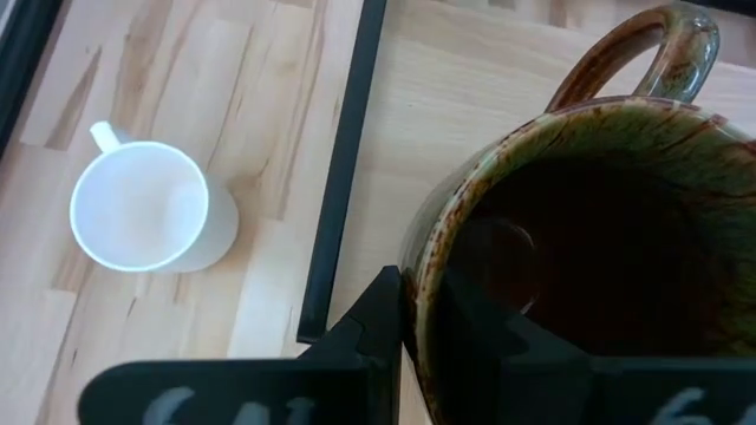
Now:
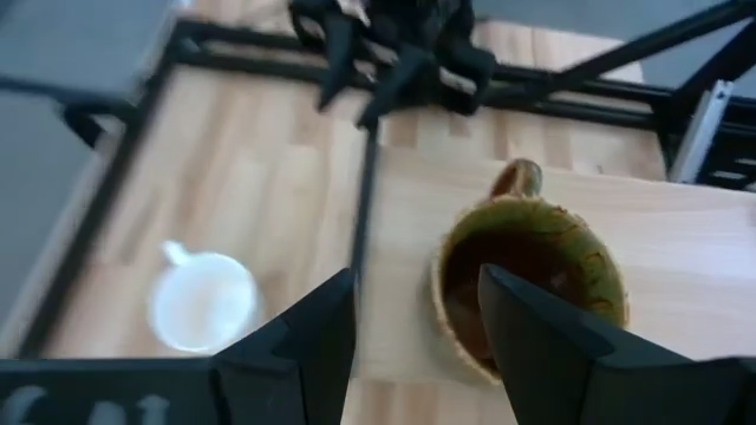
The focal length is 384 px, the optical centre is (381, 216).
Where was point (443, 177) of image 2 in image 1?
[482, 48]
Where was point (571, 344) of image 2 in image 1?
on the gripper
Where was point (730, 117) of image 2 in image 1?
out of view
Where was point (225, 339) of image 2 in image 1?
[166, 255]
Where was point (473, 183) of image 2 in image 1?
[521, 59]
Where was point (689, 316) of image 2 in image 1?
out of view
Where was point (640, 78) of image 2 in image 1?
out of view
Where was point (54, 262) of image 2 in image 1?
out of view
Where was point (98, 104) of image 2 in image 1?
out of view
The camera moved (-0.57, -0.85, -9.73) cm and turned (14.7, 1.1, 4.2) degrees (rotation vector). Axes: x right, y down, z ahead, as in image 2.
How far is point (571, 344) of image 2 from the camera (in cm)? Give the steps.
Same point in image 1: it moves with the camera, so can't triangulate
Depth by eye ≈ 6.3 cm
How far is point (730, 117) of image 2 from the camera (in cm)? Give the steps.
Same point in image 1: out of view, so can't triangulate
Depth by eye ≈ 56.8 cm
